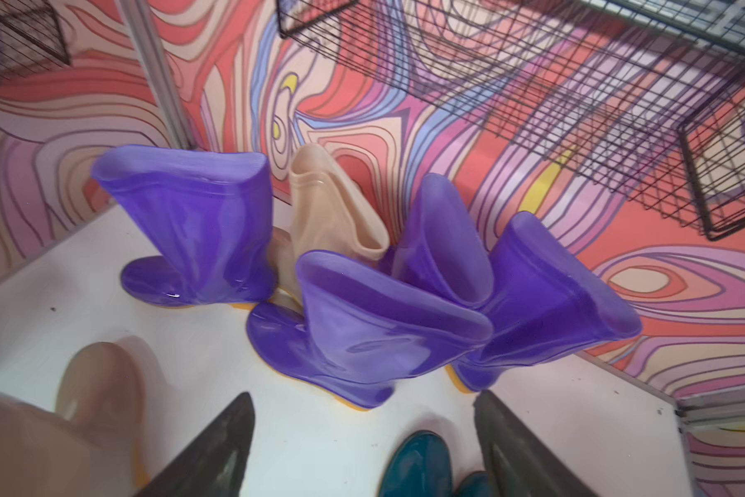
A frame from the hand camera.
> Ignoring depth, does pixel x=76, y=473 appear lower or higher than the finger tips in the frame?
lower
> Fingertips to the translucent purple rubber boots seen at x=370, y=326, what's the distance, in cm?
roughly 14.5 cm
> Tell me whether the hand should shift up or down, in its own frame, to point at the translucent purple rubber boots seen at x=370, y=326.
down
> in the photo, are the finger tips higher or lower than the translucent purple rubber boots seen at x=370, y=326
lower
